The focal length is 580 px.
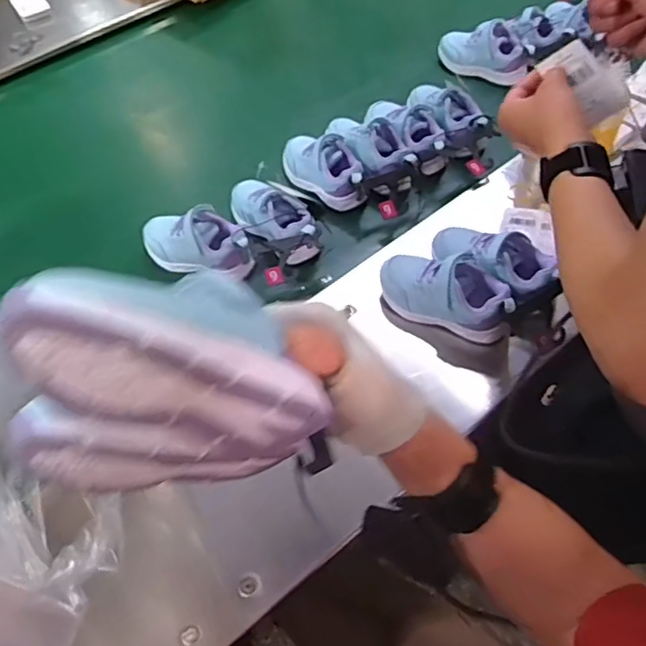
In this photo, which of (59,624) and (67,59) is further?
(67,59)

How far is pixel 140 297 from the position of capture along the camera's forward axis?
243mm

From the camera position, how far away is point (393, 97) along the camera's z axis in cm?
89.9

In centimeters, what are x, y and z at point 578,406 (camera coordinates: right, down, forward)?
(26.0, 8.5, 58.6)

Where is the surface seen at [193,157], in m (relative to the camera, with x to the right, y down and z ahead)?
(-0.224, -0.287, 1.000)

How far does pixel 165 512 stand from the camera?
62.0cm

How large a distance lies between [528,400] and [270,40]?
2.676 ft

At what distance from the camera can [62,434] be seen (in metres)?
0.260

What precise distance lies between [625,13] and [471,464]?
435 mm

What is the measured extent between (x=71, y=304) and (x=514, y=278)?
50.5 cm

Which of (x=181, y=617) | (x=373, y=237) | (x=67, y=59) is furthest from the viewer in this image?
(x=67, y=59)

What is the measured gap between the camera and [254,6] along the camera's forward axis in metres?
1.126

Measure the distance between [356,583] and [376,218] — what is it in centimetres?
45.4

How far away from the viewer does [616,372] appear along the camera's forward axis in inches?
13.44

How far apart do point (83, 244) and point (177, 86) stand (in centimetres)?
33.3

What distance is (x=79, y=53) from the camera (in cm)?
105.4

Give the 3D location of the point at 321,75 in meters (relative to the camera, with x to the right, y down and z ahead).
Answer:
(-0.002, -0.423, 0.984)

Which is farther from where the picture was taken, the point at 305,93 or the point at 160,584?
the point at 305,93

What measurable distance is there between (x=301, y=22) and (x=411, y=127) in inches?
17.96

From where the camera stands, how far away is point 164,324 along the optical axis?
230mm

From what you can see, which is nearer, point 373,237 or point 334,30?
point 373,237

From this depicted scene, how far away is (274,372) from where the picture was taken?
10.52 inches

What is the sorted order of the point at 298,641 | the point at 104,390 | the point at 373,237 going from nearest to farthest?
1. the point at 104,390
2. the point at 298,641
3. the point at 373,237
